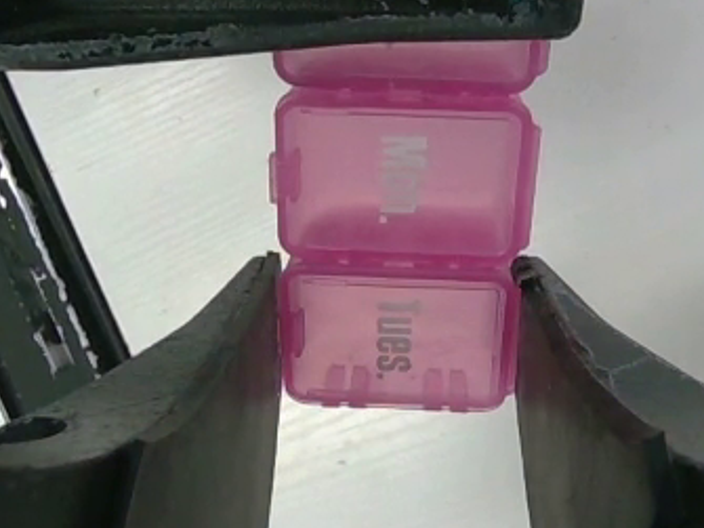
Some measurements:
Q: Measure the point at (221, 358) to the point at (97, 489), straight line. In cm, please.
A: Somewhere around 4.1 cm.
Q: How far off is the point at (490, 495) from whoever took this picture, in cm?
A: It's about 32.6 cm away.
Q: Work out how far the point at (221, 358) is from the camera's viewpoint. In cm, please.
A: Roughly 9.8 cm.
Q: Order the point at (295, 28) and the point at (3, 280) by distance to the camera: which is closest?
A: Pretty sure it's the point at (295, 28).
